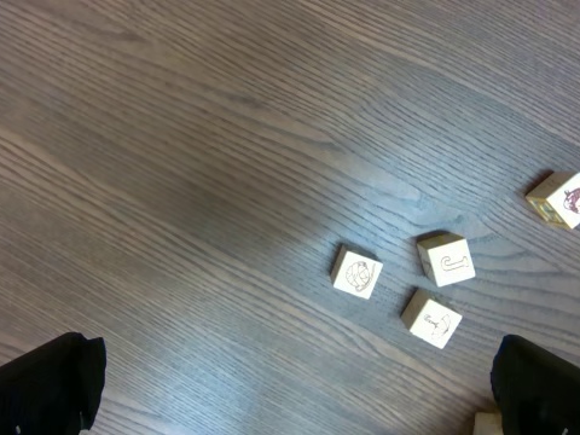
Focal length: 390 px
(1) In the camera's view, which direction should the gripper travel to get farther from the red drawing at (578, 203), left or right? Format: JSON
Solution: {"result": "left"}
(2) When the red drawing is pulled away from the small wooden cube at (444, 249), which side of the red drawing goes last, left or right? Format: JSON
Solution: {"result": "left"}
